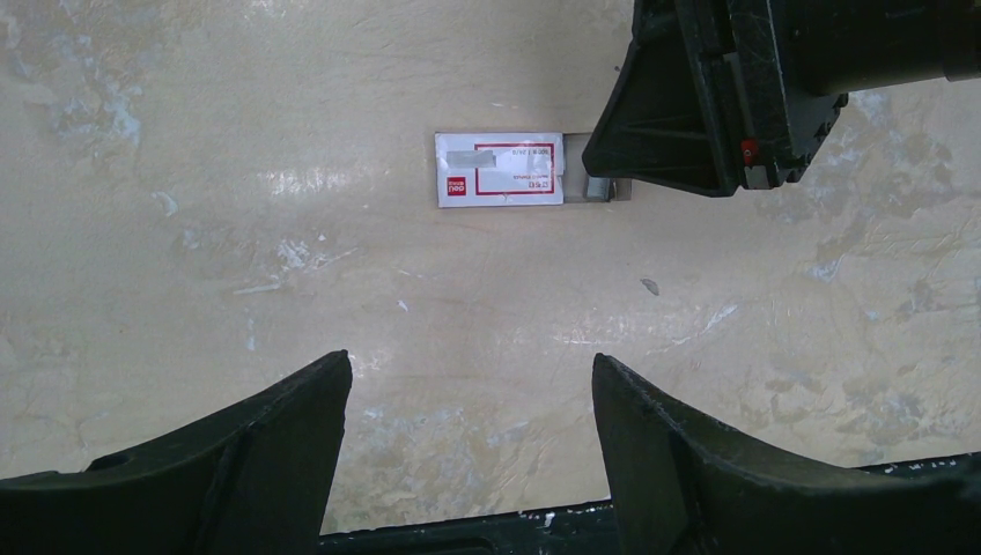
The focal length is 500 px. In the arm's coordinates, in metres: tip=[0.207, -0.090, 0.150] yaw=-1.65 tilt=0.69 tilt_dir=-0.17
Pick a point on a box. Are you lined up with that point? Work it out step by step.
Box: pixel (499, 168)
Spot straight below the gripper: (463, 286)
Gap right in the picture: about 0.020 m
Gap up in the picture: about 0.067 m
Picture right, in the arm's axes = (cos(yaw), sin(yaw)) = (cos(-1.65), sin(-1.65)) = (-0.079, -0.997)
Picture up, in the arm's axes = (-sin(yaw), cos(yaw)) = (0.997, -0.079)
Move = gap right * picture right + gap up * picture up = 0.020 * (-0.079, -0.997) + 0.067 * (0.997, -0.079) = (0.065, -0.025) m
Target = tip + move = (0.207, -0.090) + (0.065, -0.025) = (0.272, -0.115) m
Distance to move = sqrt(0.065^2 + (-0.025)^2) = 0.070 m
Lined up (within 0.02 m)? 0.070 >= 0.02, so no
